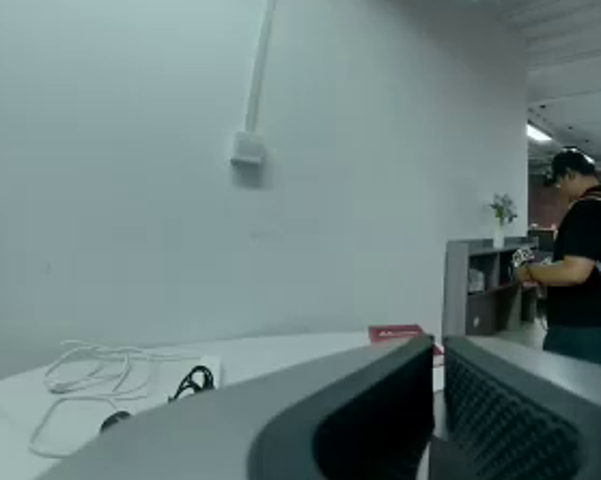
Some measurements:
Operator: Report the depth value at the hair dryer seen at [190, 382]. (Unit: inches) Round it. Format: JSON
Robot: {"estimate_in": 25}
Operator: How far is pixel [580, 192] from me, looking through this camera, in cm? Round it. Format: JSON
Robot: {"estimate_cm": 112}
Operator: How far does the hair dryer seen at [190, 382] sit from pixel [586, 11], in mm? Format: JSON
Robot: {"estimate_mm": 2734}
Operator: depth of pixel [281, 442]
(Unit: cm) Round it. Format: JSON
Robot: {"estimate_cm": 7}
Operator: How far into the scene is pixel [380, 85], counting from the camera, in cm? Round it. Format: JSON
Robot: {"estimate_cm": 122}
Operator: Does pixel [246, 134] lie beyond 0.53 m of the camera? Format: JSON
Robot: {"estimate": true}
